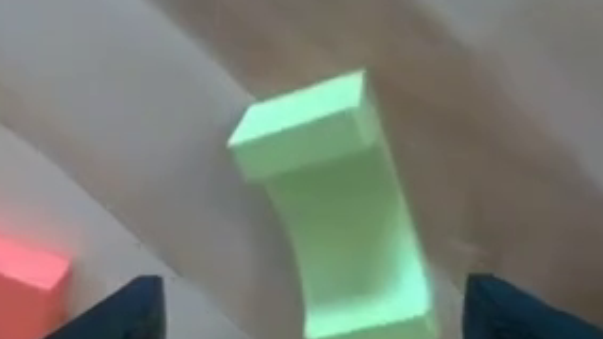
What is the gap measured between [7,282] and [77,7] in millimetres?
77

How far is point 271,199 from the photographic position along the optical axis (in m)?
0.161

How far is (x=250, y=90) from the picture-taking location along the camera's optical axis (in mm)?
169

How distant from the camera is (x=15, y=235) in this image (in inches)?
7.47

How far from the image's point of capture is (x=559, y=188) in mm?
171

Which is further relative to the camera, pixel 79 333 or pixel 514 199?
pixel 514 199

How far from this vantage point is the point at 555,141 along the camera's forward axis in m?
0.167

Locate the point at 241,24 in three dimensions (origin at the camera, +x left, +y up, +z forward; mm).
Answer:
(14, 34, 164)

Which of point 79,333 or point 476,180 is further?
point 476,180

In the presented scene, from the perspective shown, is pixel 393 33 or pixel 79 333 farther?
pixel 393 33

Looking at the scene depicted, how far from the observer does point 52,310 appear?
188mm

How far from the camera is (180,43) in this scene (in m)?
0.167

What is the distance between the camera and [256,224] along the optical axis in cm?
18.2

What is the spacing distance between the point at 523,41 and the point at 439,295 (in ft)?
0.223

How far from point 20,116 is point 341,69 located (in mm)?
85

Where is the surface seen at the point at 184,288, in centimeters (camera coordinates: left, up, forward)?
(3.3, -3.3, 19.1)

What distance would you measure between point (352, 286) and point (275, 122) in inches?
1.73

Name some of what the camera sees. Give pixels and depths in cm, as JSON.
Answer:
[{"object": "green block", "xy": [335, 216], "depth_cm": 15.9}]
